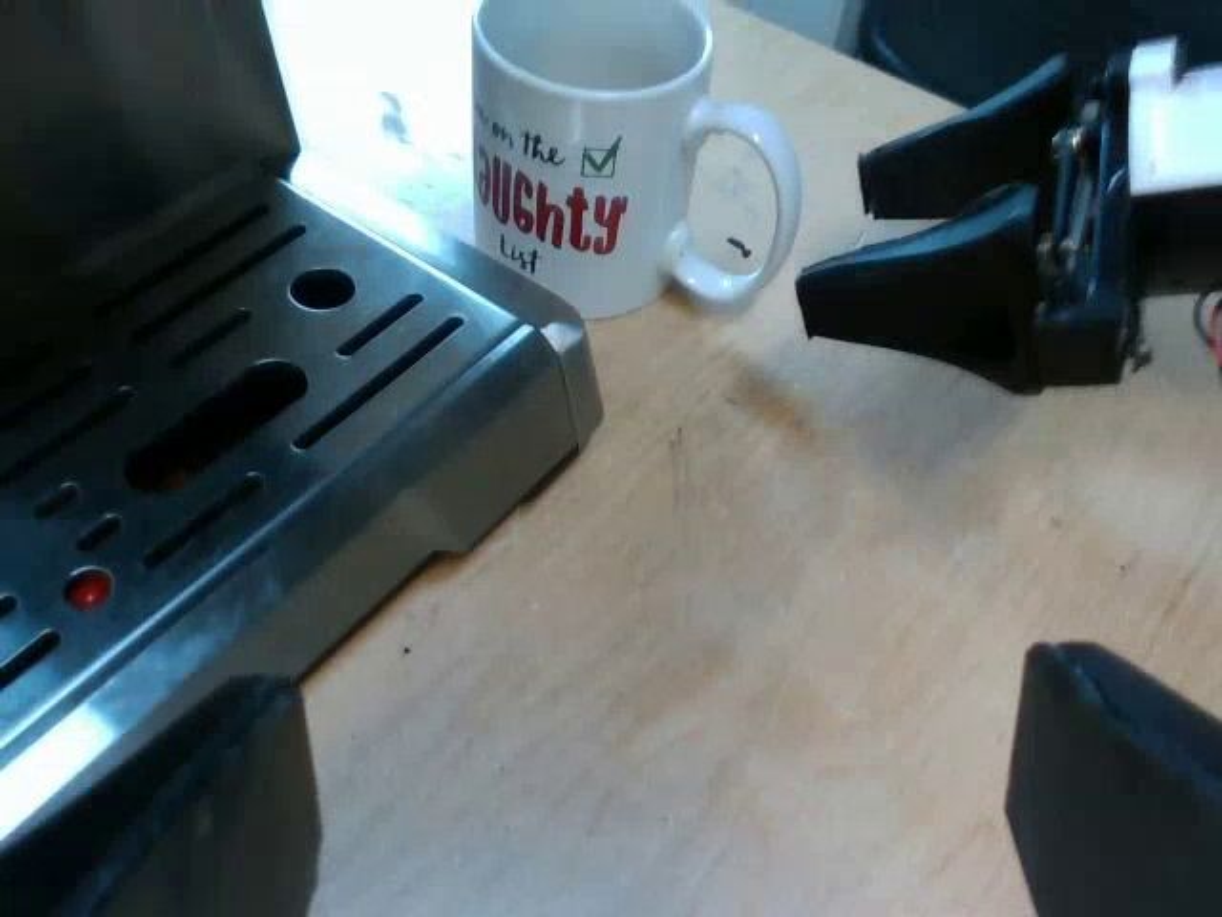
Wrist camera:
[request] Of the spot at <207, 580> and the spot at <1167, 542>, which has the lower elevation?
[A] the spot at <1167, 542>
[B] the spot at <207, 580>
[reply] A
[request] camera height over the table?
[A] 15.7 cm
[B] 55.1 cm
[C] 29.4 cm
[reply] C
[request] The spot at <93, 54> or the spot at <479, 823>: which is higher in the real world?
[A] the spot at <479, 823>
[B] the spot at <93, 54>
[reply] B
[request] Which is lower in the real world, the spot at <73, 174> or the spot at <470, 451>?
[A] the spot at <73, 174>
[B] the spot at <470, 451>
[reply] B
